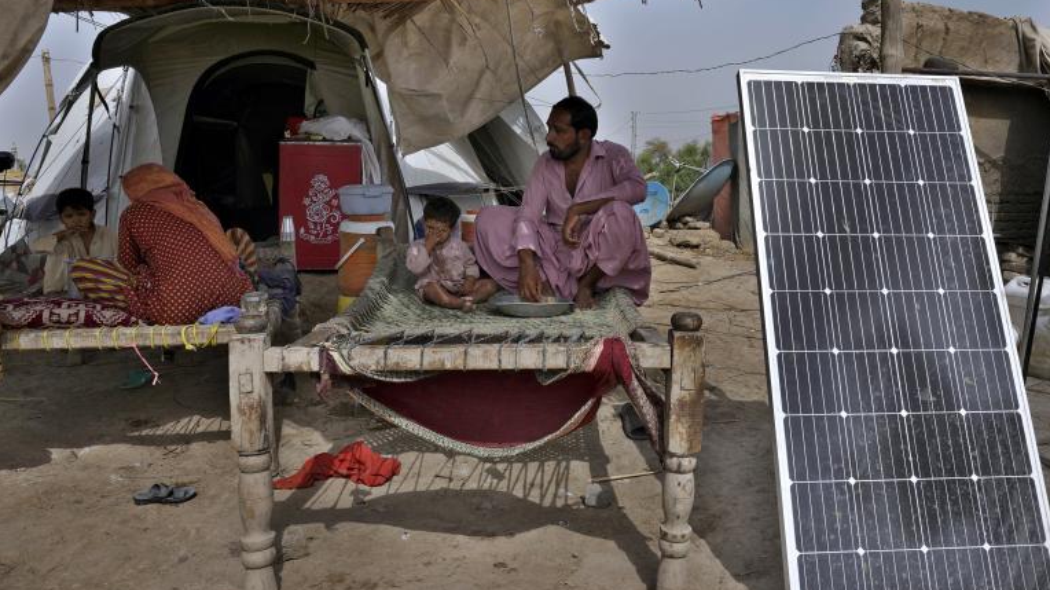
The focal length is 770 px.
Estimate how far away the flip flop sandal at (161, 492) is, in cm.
327.3
